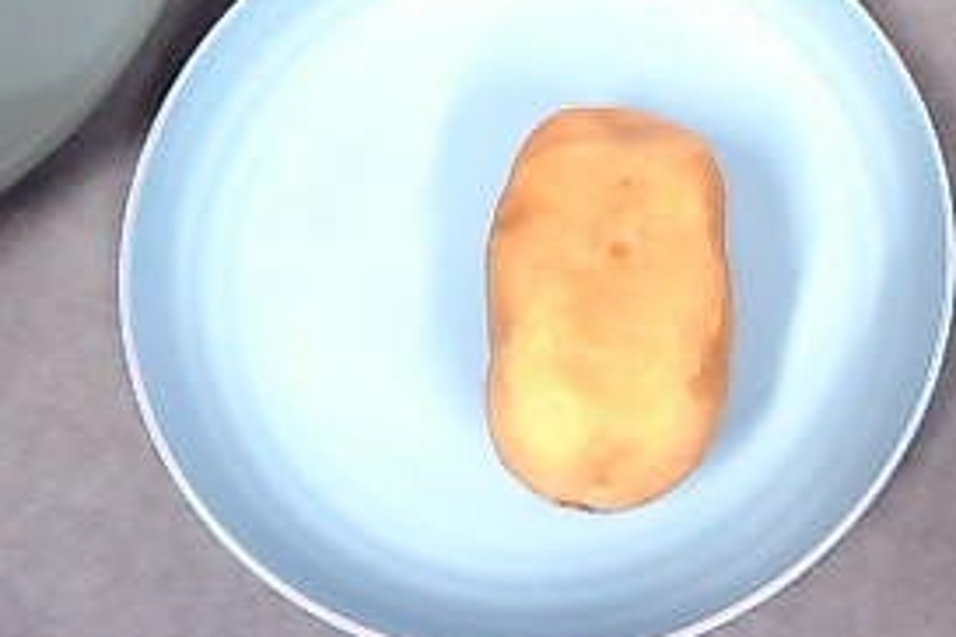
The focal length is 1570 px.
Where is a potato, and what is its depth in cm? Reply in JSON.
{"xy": [607, 306], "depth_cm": 33.6}
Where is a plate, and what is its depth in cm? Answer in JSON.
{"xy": [306, 274], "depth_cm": 40.1}
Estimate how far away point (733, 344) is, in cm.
37.9
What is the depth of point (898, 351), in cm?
36.6
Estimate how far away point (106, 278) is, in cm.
41.1
